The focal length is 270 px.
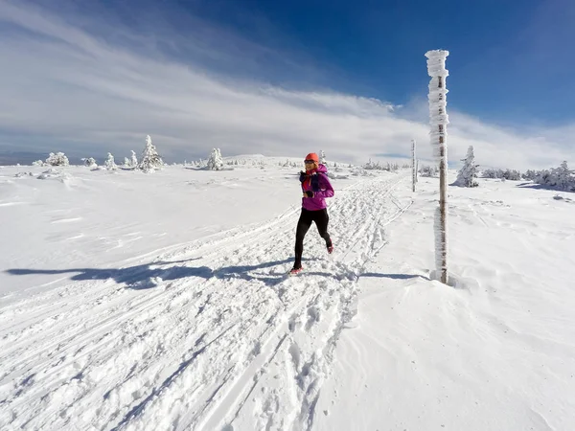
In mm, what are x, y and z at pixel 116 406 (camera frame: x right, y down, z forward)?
(-1566, 1750, 2477)

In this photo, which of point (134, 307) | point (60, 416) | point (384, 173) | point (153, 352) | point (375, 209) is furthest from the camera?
point (384, 173)

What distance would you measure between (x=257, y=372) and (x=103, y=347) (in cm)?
194

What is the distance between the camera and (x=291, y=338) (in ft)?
10.9

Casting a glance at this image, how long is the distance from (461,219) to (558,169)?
98.4 feet

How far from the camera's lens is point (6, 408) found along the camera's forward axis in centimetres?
243

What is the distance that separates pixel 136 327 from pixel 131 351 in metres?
0.53

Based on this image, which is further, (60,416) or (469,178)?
(469,178)

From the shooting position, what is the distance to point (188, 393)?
2.61 m

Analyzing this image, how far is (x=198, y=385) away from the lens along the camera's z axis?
270cm

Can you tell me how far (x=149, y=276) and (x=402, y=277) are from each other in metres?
4.72

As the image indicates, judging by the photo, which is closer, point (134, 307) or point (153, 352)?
point (153, 352)

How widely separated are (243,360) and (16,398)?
211 centimetres

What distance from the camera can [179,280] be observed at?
199 inches

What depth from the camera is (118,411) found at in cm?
244

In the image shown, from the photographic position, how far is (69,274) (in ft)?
17.0

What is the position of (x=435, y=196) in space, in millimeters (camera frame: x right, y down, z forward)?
(8587, -1084, 15688)

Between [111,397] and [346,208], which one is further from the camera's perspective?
[346,208]

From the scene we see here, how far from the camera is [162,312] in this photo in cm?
400

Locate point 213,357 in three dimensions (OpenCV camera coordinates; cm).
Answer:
(-84, 161, 305)

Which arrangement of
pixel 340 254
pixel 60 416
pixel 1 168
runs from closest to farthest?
pixel 60 416
pixel 340 254
pixel 1 168

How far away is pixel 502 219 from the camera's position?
880 cm

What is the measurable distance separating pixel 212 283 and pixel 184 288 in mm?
484
